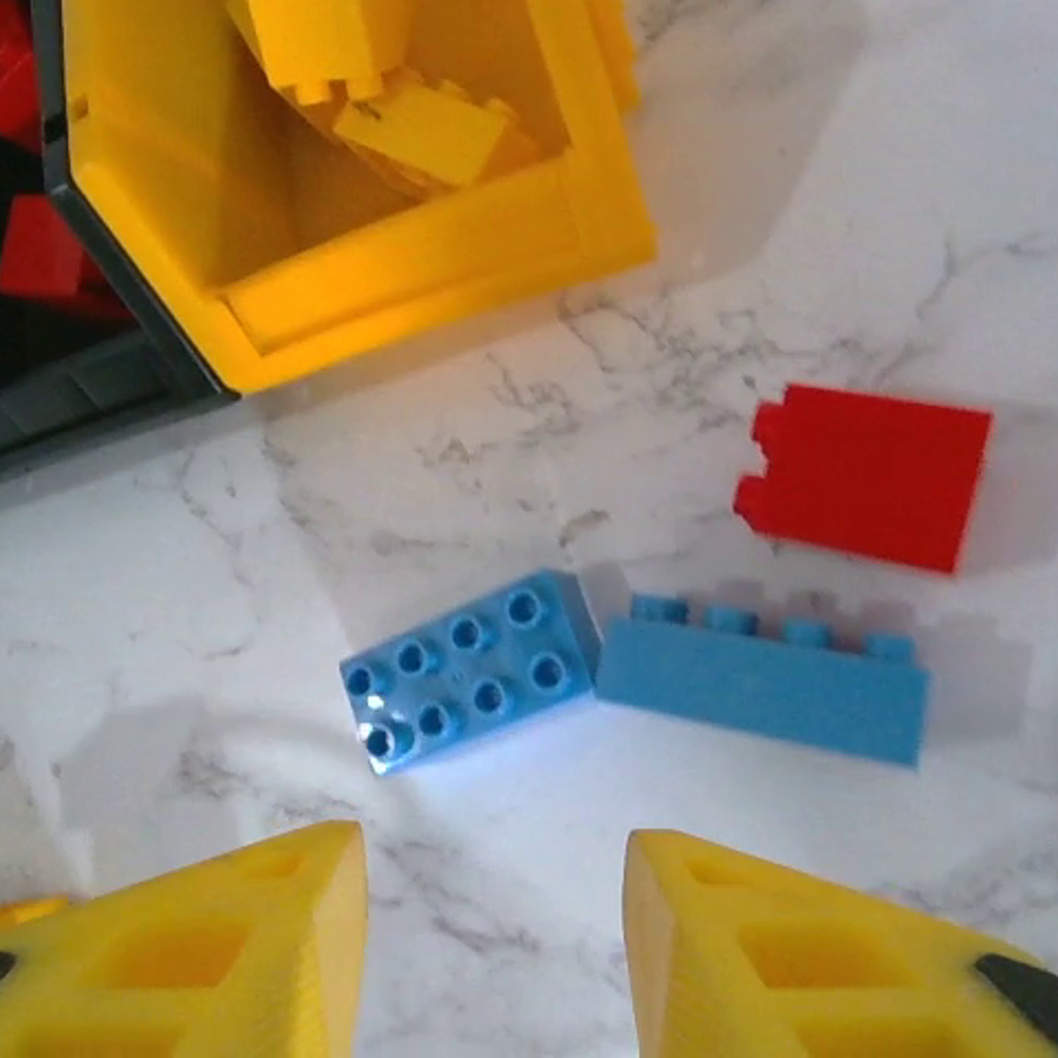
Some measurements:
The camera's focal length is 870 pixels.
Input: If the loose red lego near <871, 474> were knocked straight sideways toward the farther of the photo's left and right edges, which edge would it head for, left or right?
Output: left
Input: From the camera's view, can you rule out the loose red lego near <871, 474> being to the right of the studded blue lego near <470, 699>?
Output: no
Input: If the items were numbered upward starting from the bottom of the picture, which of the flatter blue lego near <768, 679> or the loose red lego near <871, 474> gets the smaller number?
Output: the flatter blue lego
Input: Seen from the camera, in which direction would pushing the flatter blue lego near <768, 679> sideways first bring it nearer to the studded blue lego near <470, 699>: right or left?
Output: left
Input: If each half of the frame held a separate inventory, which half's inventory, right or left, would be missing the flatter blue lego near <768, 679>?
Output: left
